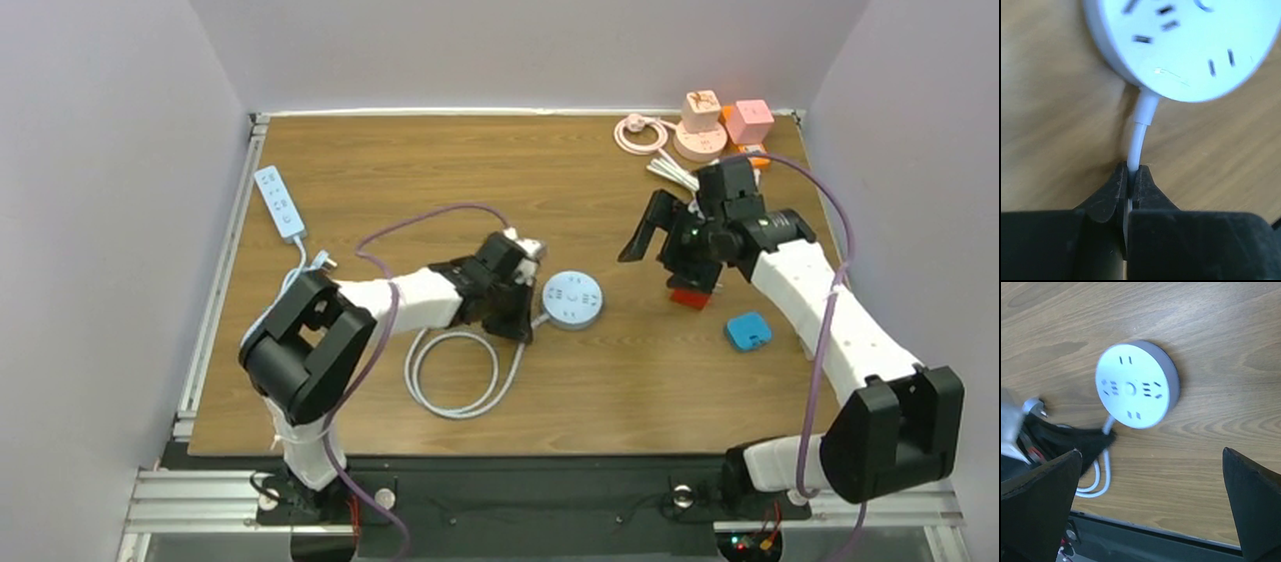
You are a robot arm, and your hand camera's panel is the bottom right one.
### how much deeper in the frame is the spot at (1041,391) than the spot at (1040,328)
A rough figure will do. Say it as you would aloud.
sixty millimetres

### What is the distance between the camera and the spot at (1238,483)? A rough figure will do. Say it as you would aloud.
one hundred fifteen millimetres

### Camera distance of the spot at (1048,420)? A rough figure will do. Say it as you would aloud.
four hundred forty-five millimetres

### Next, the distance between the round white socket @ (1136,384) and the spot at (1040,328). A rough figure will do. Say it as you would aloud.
one hundred eighty-eight millimetres

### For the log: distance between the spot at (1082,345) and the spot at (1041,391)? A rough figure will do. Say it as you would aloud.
one hundred thirty-four millimetres

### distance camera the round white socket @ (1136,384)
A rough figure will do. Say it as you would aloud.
two hundred seventy-three millimetres

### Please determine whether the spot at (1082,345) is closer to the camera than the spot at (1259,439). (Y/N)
N

